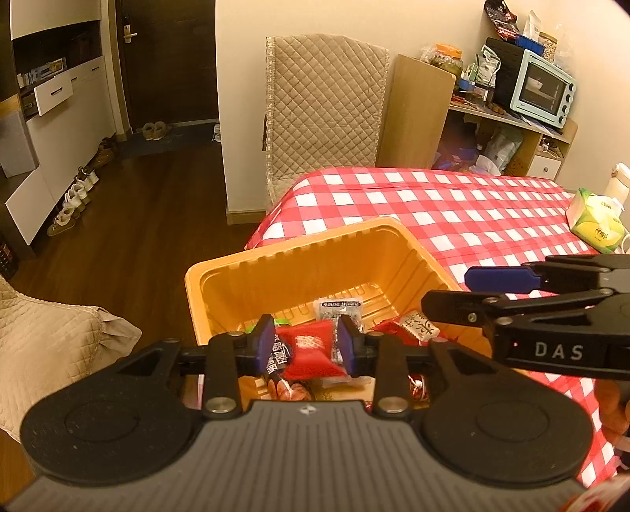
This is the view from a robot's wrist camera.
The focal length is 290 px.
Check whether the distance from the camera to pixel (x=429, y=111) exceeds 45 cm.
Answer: yes
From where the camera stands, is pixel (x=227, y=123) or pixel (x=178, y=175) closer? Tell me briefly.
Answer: Closer: pixel (x=227, y=123)
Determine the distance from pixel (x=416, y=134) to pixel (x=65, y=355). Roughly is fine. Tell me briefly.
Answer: I get 134 cm.
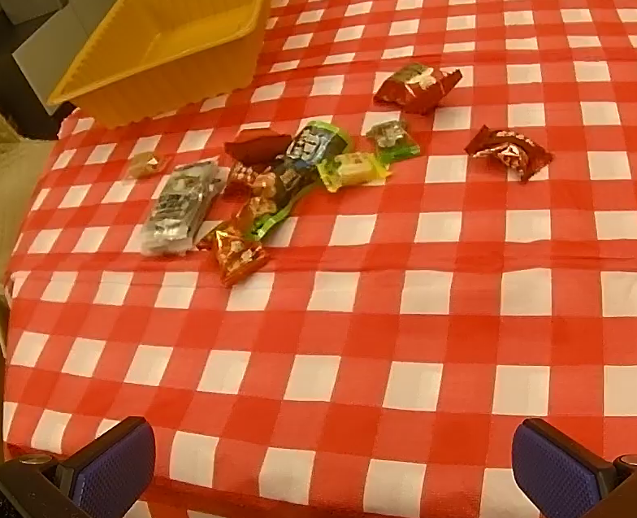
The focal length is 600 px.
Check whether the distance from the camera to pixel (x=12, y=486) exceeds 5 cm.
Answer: yes
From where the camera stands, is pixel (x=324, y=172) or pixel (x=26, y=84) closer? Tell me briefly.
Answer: Closer: pixel (x=324, y=172)
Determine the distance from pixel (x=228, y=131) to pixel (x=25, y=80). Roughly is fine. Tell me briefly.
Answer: I get 203 cm.
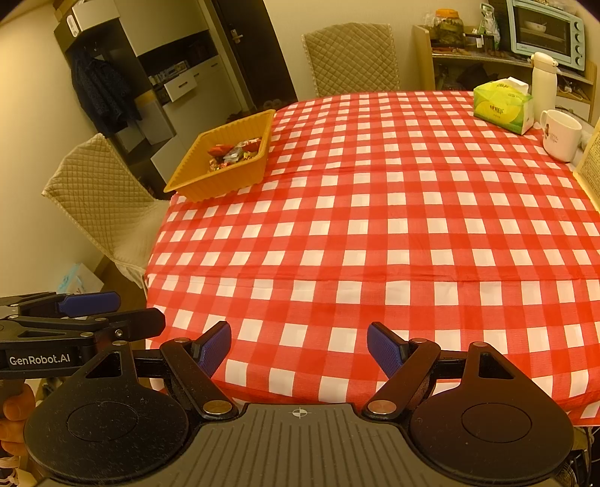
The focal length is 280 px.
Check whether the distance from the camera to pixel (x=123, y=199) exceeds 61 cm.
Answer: yes
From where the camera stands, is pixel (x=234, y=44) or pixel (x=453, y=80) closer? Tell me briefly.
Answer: Closer: pixel (x=453, y=80)
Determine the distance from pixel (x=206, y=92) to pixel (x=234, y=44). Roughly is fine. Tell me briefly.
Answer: I get 84 cm.
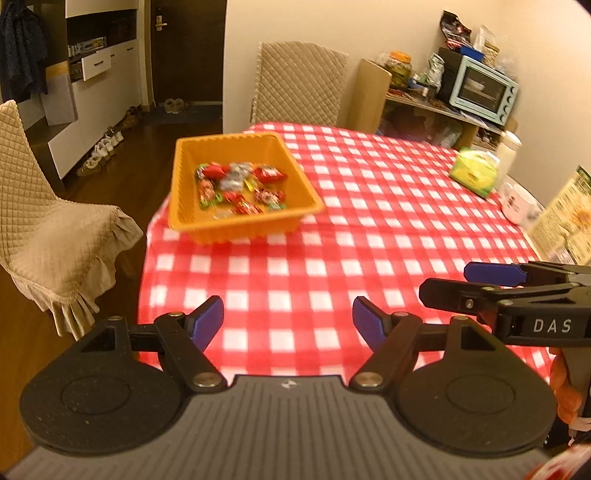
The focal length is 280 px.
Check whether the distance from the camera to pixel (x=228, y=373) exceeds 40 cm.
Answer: no
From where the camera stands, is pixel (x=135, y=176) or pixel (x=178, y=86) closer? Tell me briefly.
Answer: Closer: pixel (x=135, y=176)
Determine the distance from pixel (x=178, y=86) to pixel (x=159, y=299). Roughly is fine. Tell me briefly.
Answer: I get 321 cm.
